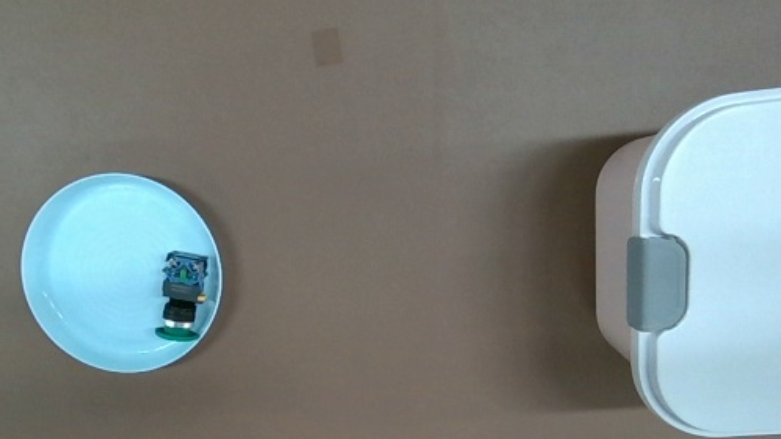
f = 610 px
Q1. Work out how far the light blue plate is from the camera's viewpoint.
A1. roughly 0.578 meters

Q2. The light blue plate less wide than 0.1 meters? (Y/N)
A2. N

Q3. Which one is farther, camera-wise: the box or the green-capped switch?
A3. the green-capped switch

